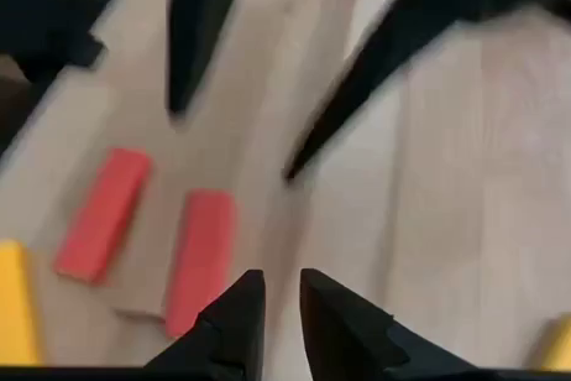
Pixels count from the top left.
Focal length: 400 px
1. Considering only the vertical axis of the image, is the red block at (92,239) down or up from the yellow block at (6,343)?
up
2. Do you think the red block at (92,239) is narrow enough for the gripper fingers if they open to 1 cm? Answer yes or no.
no
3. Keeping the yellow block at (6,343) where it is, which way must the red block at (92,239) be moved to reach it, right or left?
left
